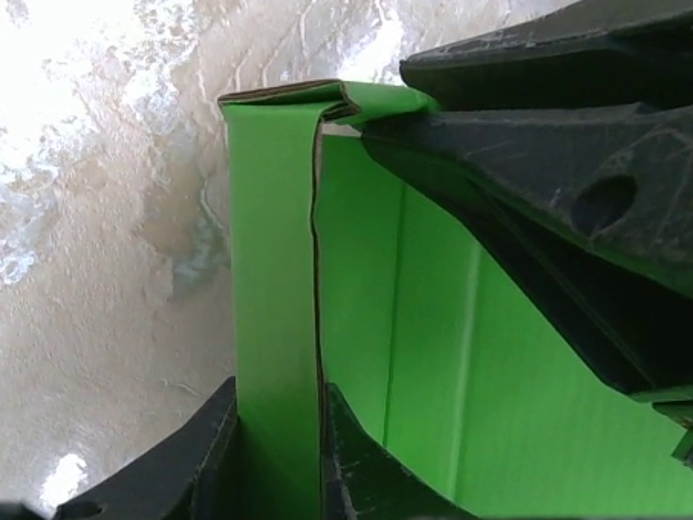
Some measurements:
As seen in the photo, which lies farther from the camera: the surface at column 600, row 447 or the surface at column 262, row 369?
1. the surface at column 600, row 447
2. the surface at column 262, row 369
1
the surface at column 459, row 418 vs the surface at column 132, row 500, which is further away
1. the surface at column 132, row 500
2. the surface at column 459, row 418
2
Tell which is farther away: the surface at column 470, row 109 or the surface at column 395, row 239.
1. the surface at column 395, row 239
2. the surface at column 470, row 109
1
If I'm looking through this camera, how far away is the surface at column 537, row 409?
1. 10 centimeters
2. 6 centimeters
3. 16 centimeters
3
